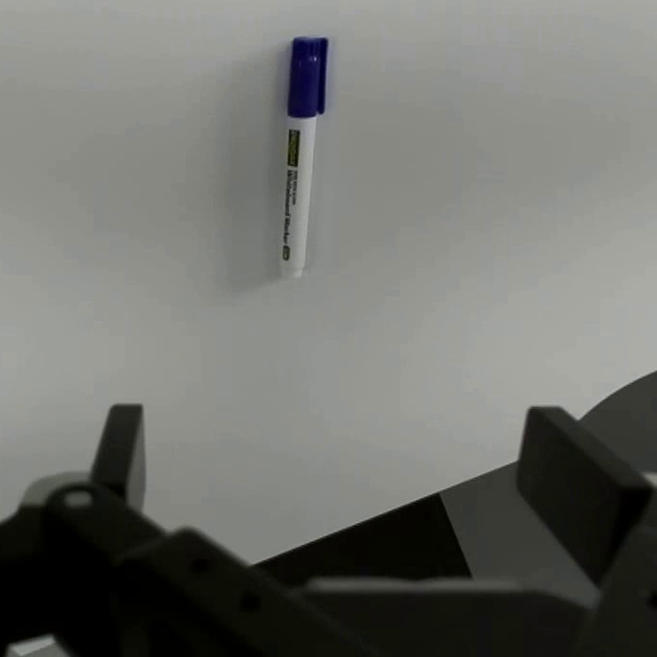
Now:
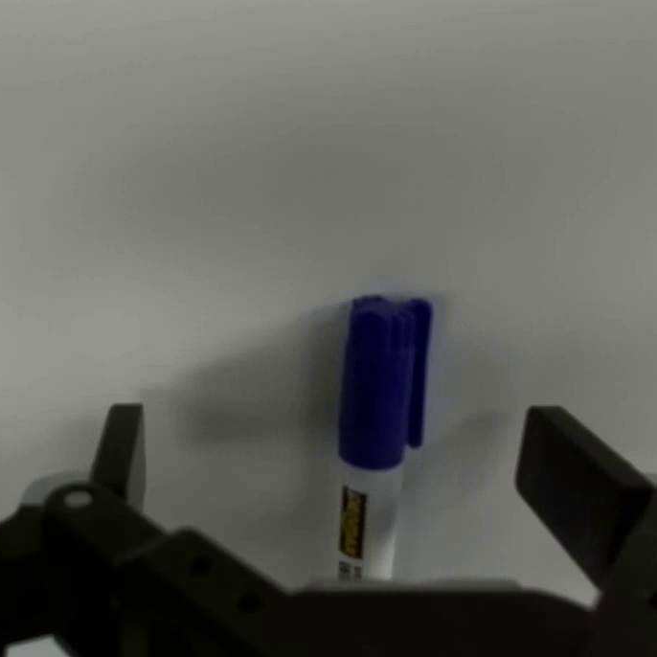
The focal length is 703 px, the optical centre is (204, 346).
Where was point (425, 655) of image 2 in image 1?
on the gripper
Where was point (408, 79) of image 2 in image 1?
out of view
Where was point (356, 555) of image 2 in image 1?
[294, 164]
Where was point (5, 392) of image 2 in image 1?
[131, 87]
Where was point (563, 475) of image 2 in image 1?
on the gripper
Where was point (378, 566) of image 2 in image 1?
[304, 170]
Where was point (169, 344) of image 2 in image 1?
[210, 60]
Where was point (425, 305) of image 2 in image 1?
[325, 38]
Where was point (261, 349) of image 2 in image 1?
[252, 62]
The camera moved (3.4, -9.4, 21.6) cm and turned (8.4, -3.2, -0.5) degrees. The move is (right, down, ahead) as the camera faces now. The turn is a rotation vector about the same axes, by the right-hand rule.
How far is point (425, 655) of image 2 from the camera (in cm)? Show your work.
In image 1: it moves with the camera, so can't triangulate
Depth by eye ≈ 8.4 cm
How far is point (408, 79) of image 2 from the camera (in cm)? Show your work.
In image 1: out of view, so can't triangulate
Depth by eye ≈ 14.2 cm
